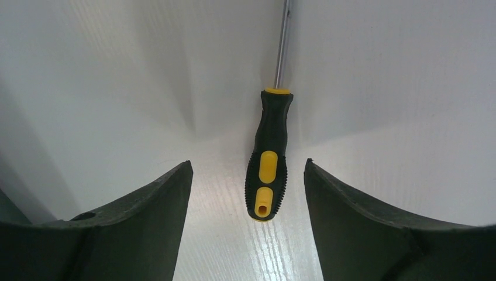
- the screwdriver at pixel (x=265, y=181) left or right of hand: Right.
